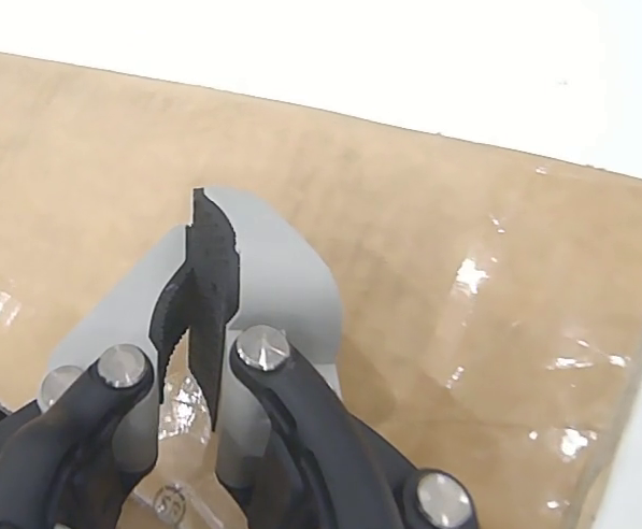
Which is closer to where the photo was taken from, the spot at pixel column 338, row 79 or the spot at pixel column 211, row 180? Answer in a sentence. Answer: Depth-wise, of the spot at pixel column 338, row 79 and the spot at pixel column 211, row 180, the nearer is the spot at pixel column 211, row 180.
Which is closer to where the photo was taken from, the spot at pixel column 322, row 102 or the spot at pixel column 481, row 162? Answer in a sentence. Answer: Depth-wise, of the spot at pixel column 322, row 102 and the spot at pixel column 481, row 162, the nearer is the spot at pixel column 481, row 162.
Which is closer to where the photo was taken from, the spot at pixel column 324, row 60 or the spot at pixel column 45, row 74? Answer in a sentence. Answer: Depth-wise, of the spot at pixel column 324, row 60 and the spot at pixel column 45, row 74, the nearer is the spot at pixel column 45, row 74.
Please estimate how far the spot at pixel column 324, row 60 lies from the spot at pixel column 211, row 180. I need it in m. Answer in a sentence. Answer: Measured in 3D, the distance from the spot at pixel column 324, row 60 to the spot at pixel column 211, row 180 is 0.256 m.
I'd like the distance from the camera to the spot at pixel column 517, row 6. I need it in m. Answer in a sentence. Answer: From the lens, the spot at pixel column 517, row 6 is about 0.353 m away.
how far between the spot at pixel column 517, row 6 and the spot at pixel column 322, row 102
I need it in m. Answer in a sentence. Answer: From the spot at pixel column 517, row 6 to the spot at pixel column 322, row 102 it is 0.139 m.
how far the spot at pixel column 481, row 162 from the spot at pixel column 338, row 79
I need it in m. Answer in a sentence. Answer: The 3D distance between the spot at pixel column 481, row 162 and the spot at pixel column 338, row 79 comes to 0.253 m.
